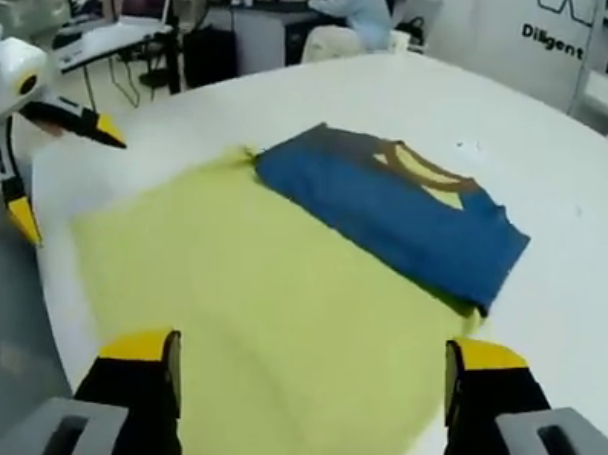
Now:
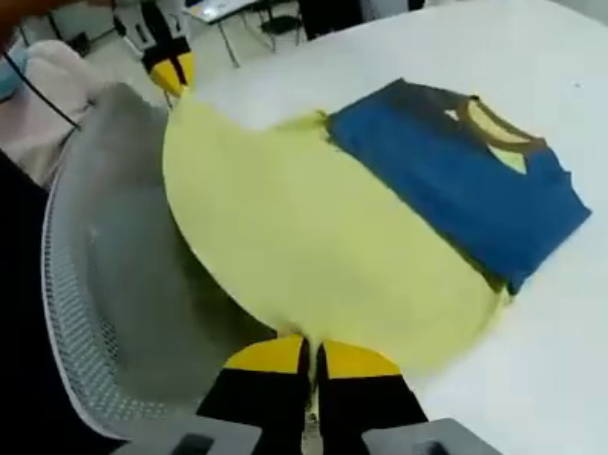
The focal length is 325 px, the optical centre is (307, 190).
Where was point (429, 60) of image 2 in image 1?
[288, 122]
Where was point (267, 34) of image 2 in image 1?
[141, 85]
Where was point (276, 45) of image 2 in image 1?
[149, 99]
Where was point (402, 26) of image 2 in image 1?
[265, 84]
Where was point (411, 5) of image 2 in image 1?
[287, 61]
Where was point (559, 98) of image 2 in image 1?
[438, 160]
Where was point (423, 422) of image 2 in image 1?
on the gripper
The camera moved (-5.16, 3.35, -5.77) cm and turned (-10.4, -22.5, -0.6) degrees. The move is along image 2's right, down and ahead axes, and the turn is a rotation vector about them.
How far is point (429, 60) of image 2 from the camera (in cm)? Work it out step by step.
Same point in image 1: (288, 122)
Lens distortion: too large to triangulate
Depth ≈ 52.1 cm
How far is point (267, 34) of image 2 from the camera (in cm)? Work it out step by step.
Same point in image 1: (141, 85)
Lens distortion: too large to triangulate
Depth ≈ 300.9 cm
